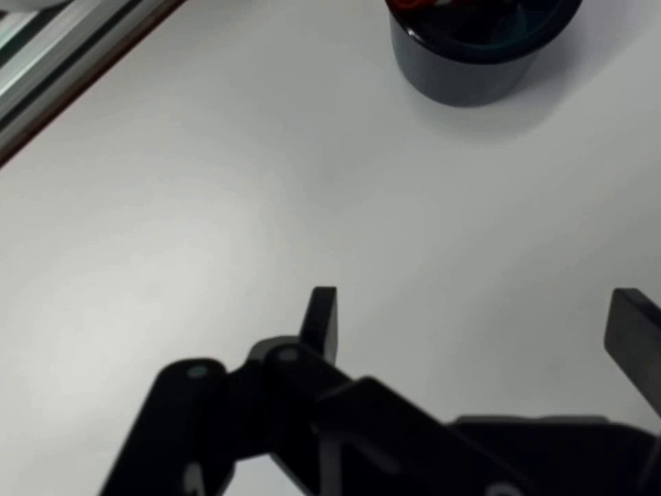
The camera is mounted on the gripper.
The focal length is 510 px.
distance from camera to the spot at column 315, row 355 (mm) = 116
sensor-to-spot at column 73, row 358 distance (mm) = 363
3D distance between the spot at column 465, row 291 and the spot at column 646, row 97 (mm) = 172
